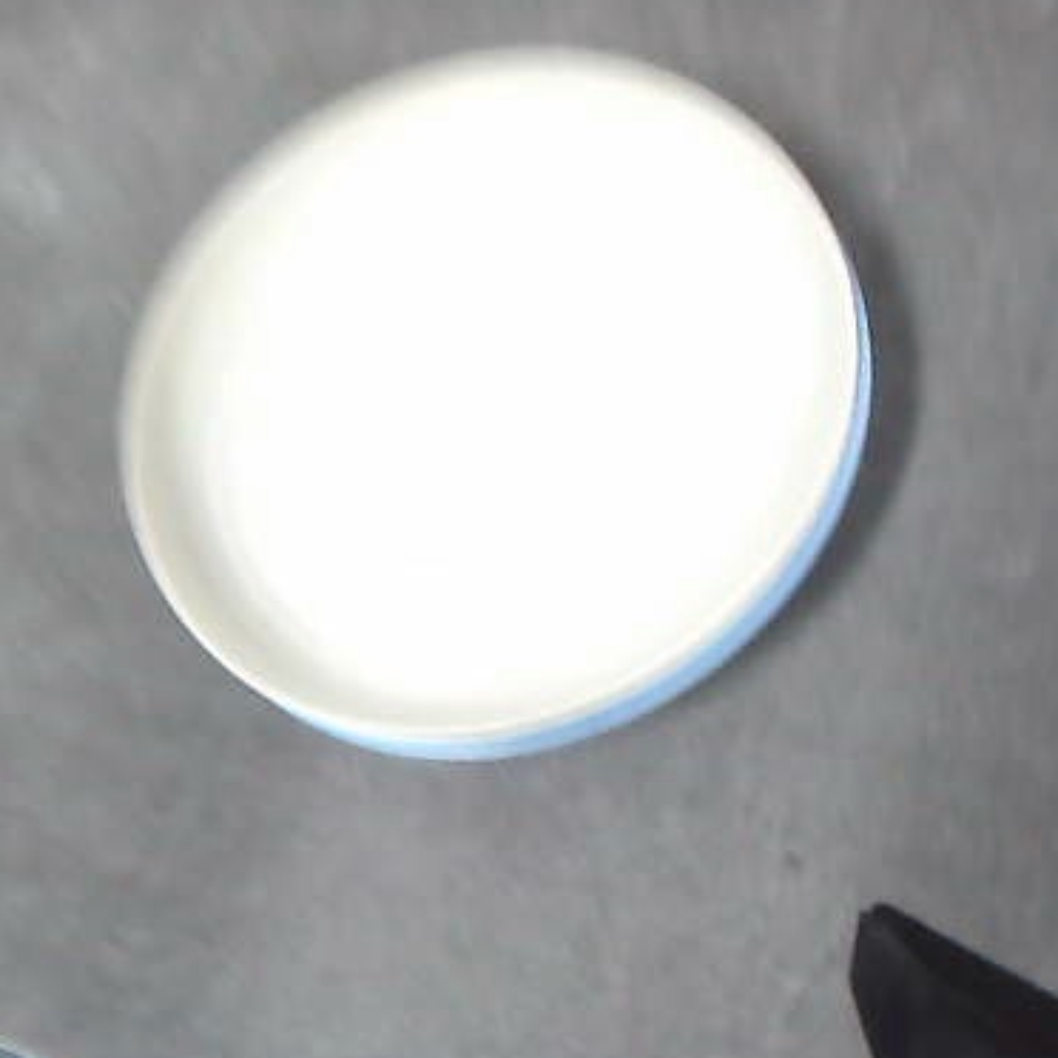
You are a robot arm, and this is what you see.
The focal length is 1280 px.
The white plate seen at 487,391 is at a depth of thirty-eight centimetres.
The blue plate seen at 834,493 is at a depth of thirty-one centimetres.
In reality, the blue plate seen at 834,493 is twenty centimetres wide.
